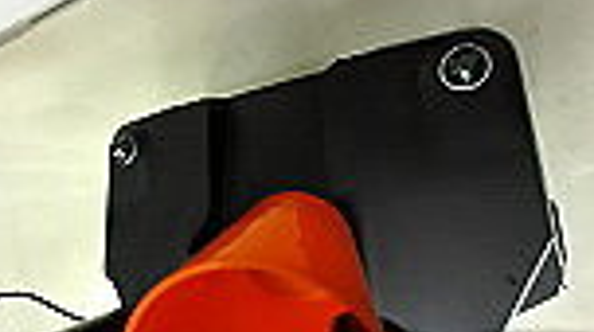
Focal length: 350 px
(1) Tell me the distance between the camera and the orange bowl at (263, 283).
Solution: 16.4 centimetres
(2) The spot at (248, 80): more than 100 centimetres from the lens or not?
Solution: No
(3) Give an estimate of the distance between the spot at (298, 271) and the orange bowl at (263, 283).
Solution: 5.3 centimetres
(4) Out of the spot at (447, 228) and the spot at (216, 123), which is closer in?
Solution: The spot at (447, 228)
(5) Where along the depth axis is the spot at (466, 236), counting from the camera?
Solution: 37.1 centimetres
